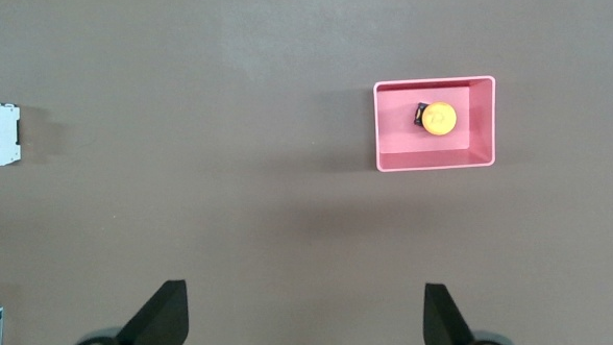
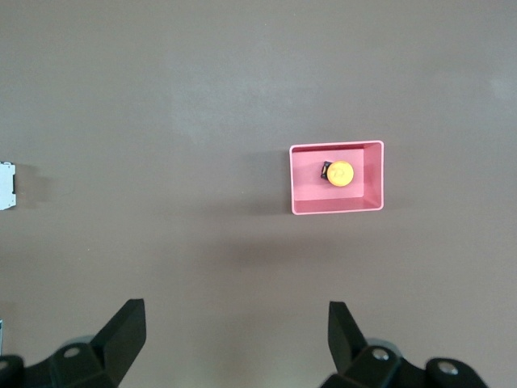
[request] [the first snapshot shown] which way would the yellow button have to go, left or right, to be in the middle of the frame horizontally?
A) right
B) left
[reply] B
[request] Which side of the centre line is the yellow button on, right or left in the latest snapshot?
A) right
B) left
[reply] A
